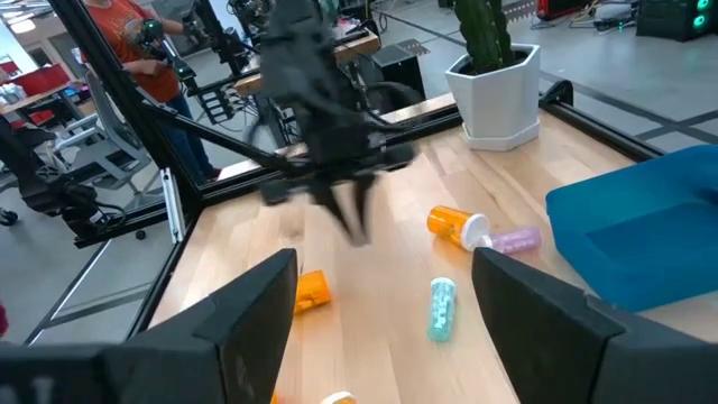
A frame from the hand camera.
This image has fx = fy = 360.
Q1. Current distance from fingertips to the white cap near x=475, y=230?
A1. 35.3 cm.

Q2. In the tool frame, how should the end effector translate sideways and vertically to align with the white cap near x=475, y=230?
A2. Right 12.9 cm, down 13.1 cm.

